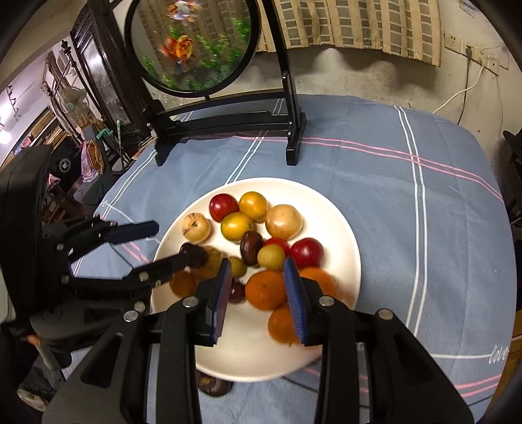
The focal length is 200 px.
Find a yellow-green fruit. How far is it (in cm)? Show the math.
Position in the image: (236, 224)
Edge pixels: (223, 236), (246, 216)
Span in the image = √((246 − 223)² + (236 − 216)²) = 30 px
Actual span ≈ 3.8 cm
Depth = focal length × actual span ÷ span in the image = 200 × 3.8 ÷ 30 = 25.3 cm
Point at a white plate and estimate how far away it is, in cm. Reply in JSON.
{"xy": [245, 354], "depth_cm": 17.6}
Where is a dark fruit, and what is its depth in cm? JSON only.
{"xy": [307, 252], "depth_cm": 19.6}
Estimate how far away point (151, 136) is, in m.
1.211
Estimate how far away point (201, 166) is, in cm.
38.9
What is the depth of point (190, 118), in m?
0.556
